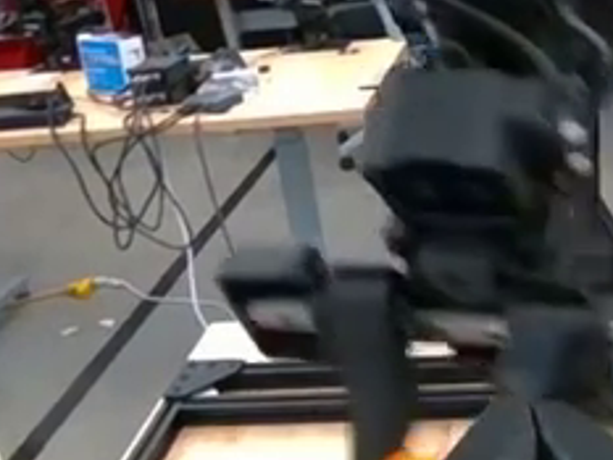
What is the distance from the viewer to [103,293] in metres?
3.121

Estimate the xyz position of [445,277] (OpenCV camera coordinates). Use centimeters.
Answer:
(4.8, 1.6, 28.7)

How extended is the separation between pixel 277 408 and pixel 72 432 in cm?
175.0

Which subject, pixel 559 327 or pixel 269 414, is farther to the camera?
pixel 269 414

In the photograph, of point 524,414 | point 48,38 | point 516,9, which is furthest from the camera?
point 48,38

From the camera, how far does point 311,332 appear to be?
0.325m

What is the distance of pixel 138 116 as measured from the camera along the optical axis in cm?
212.0

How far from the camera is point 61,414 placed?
246.0 cm

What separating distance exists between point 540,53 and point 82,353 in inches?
103.31

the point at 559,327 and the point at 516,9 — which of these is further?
the point at 516,9

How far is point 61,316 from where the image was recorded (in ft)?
9.863

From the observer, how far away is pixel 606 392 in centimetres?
27.3

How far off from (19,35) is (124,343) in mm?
968

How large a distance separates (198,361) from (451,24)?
62.9cm

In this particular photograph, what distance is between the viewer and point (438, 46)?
28.2cm

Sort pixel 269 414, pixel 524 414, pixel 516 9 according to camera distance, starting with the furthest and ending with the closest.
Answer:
pixel 269 414
pixel 516 9
pixel 524 414

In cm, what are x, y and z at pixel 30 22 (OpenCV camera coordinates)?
(-76.9, -58.7, 265.6)

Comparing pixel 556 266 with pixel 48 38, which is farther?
pixel 48 38

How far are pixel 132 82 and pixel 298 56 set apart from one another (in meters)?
0.505

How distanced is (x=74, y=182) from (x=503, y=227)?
4.063 metres

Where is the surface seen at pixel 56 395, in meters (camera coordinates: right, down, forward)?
(-0.698, 0.479, 2.554)

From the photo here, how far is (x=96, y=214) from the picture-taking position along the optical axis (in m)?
3.716

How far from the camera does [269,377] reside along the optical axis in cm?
81.6
